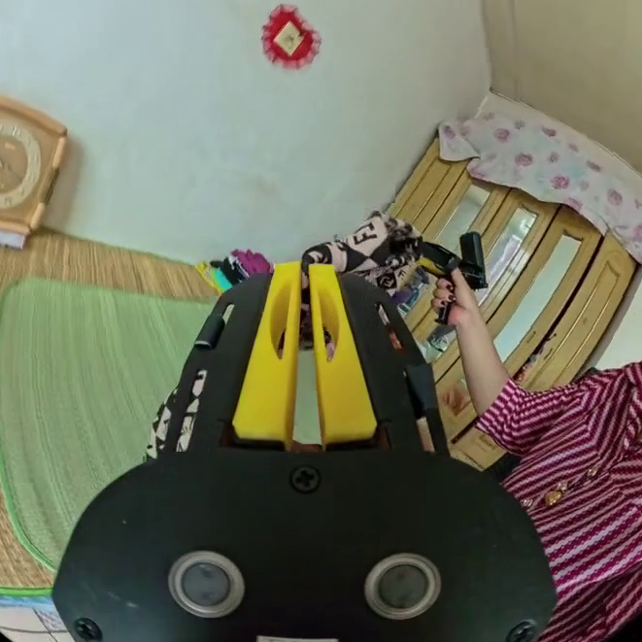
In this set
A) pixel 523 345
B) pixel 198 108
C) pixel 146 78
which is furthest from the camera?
pixel 523 345

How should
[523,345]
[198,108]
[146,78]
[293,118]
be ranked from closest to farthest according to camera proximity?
1. [146,78]
2. [198,108]
3. [293,118]
4. [523,345]

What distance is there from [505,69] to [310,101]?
276.2 cm

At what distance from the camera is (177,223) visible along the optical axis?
1.10m

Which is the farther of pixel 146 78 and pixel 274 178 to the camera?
pixel 274 178

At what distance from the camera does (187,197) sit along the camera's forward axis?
3.423ft

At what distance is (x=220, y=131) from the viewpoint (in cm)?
91.6

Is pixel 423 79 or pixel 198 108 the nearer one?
pixel 198 108

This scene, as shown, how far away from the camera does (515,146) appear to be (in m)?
1.62

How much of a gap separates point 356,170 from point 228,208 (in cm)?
95.7

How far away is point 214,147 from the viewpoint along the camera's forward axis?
949 mm

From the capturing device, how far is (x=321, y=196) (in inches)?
63.97

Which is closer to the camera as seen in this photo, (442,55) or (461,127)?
(442,55)

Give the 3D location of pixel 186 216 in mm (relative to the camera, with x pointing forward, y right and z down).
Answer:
(1108, -623, -471)

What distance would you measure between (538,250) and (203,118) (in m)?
2.35

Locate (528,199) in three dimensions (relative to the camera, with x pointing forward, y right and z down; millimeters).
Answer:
(1681, 1691, -890)

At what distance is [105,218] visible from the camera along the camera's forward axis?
0.83m

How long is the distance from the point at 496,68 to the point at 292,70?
2868 millimetres

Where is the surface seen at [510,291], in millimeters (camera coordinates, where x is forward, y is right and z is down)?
(1836, 1473, -174)

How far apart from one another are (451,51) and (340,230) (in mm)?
1841

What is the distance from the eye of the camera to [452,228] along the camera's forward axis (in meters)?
2.08

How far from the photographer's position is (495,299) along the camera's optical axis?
74.75 inches

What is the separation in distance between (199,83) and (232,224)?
0.73m
